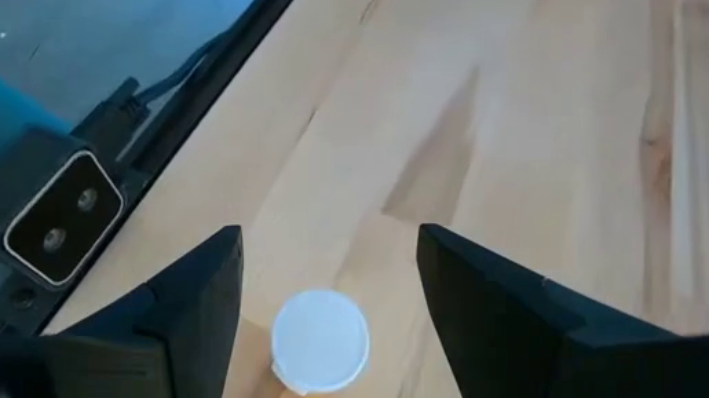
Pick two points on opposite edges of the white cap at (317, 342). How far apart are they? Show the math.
Actual size ≈ 2.5 cm
Endpoints: (271, 342), (368, 342)
Size in the image = 368 - 271 = 97 px
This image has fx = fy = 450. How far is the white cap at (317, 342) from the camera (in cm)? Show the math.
Depth = focal length * actual size / size in the image = 450 * 2.5 / 97 = 11.6 cm
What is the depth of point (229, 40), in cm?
26.4
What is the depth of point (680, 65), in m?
0.263
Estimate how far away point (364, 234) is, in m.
0.199
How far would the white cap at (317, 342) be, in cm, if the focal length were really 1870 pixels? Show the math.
Depth = focal length * actual size / size in the image = 1870 * 2.5 / 97 = 48.2 cm
